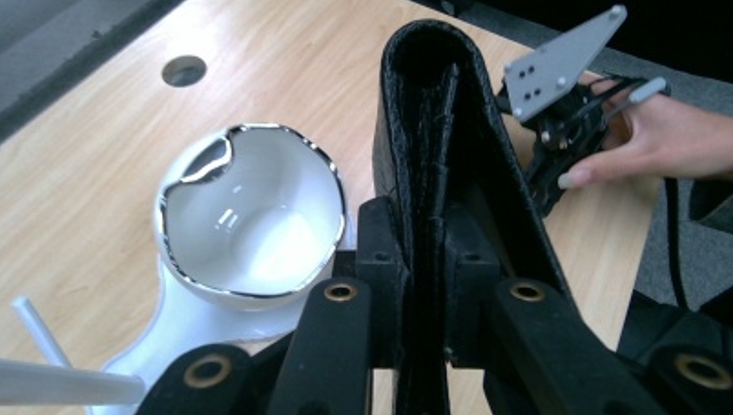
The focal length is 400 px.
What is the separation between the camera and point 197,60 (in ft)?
1.509

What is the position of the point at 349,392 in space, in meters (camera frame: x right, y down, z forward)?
(-0.002, 0.024, 0.052)

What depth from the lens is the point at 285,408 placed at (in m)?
0.050

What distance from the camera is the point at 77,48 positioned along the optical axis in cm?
128.5

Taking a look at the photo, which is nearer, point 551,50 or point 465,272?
point 465,272

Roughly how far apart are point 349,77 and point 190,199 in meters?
0.251

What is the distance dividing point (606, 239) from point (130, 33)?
1531 millimetres

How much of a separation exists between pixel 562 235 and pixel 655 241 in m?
0.867

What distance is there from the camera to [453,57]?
99 mm

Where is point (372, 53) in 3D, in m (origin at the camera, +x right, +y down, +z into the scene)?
(0.008, -0.184, 0.473)

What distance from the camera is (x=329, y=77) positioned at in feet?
1.488

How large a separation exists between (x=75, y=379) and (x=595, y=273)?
39.3 centimetres

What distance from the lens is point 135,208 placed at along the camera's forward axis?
371 mm

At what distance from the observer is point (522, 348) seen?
2.36 inches

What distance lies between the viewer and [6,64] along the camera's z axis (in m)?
1.244

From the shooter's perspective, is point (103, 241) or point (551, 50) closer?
point (551, 50)

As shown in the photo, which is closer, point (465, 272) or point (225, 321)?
point (465, 272)

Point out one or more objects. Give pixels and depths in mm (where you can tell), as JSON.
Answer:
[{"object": "folded wallet", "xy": [440, 117]}, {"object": "bowl", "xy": [247, 215], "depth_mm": 347}]
